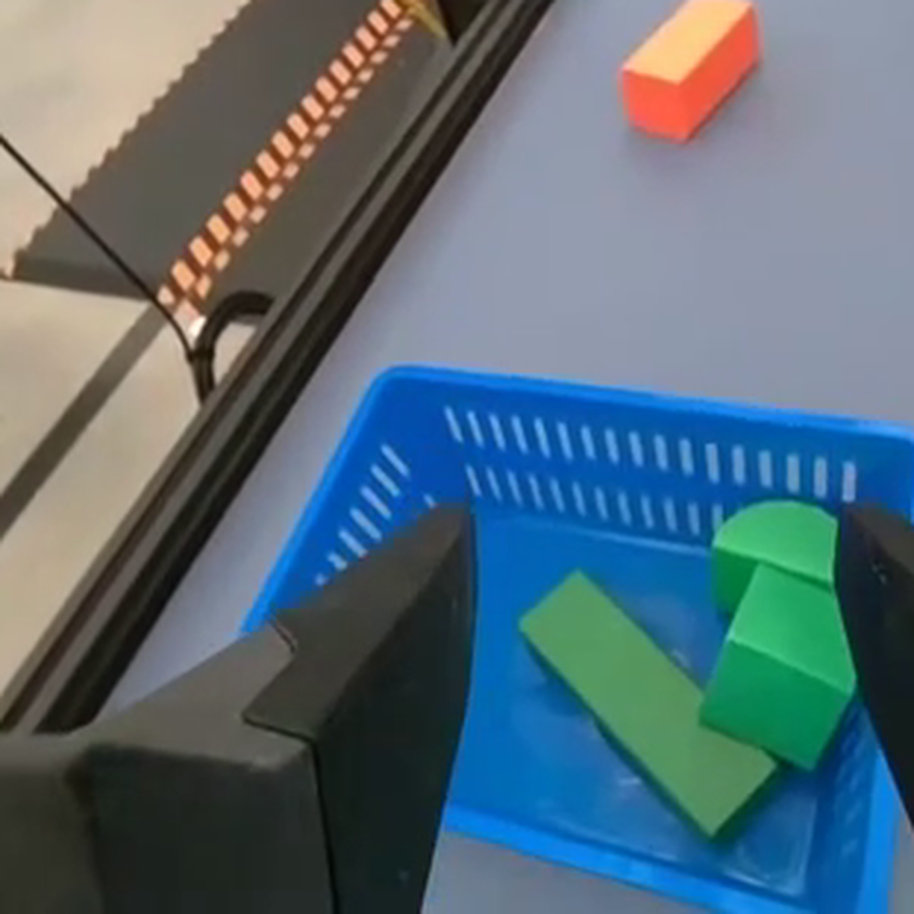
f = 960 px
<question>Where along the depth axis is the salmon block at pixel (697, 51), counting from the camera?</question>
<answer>0.387 meters.</answer>
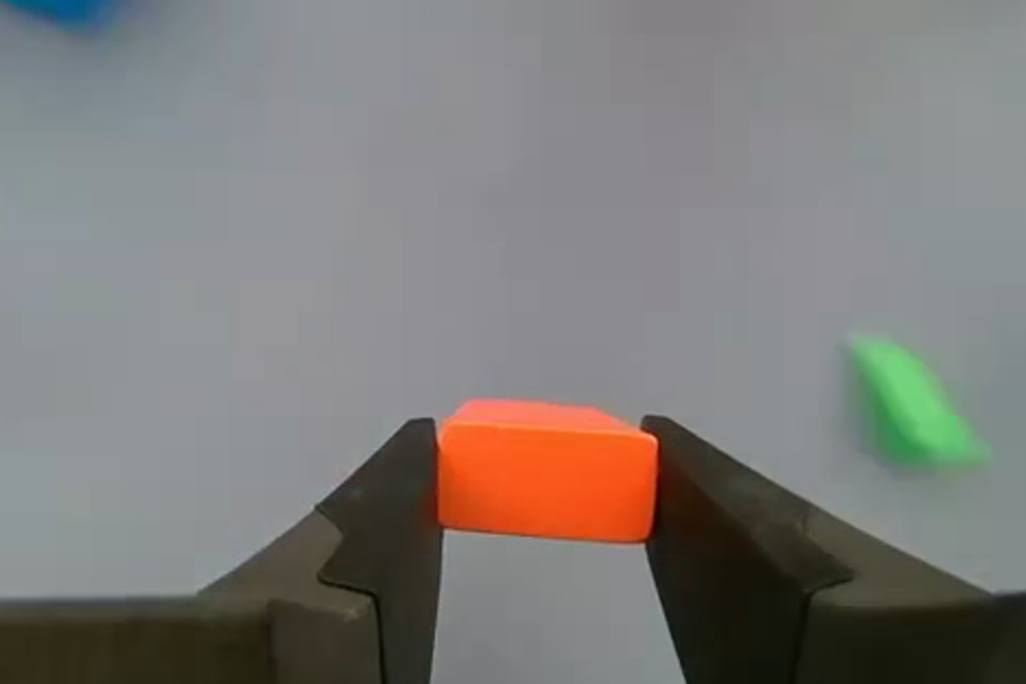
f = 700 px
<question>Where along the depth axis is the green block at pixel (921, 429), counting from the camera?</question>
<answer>0.311 meters.</answer>
